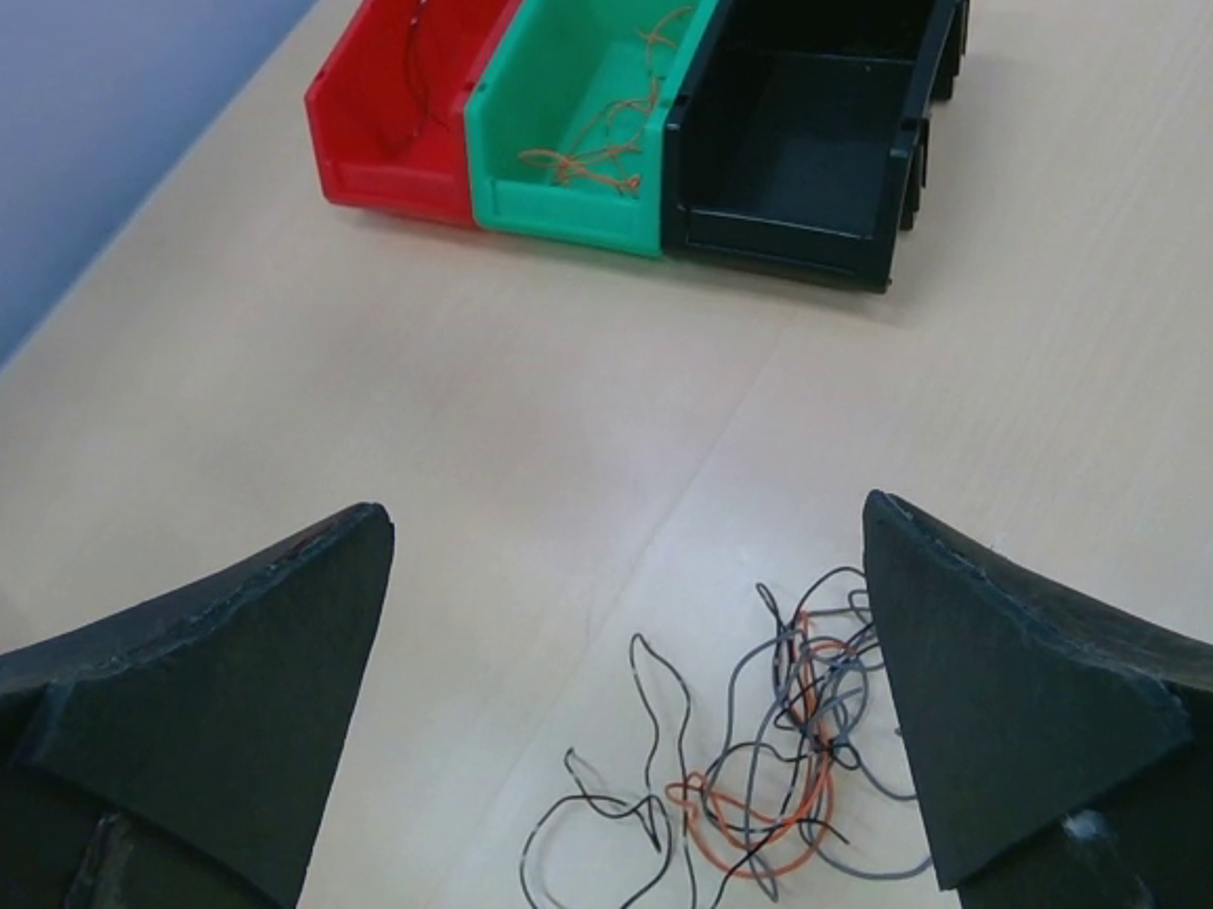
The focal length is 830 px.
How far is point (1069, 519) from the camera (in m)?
0.357
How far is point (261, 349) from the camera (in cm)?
52.3
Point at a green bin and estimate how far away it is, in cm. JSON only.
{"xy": [576, 91], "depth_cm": 51.7}
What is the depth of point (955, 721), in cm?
10.4
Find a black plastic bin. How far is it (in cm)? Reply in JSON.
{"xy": [796, 154], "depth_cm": 47.0}
